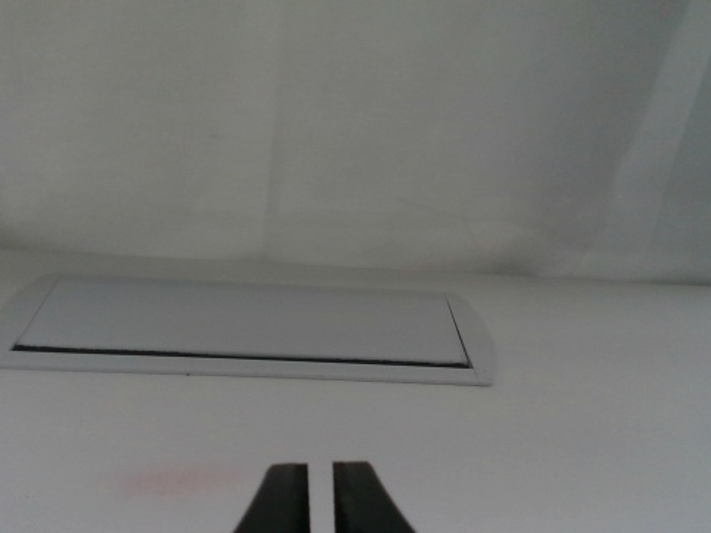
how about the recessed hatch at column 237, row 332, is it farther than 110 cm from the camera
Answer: Nope.
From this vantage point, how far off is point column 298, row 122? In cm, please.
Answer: 50.5
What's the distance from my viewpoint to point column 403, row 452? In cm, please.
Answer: 37.8
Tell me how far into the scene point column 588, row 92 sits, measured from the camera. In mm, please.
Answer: 511
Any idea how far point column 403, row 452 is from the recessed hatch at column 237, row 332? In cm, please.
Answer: 15.1
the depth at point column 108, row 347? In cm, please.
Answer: 43.1
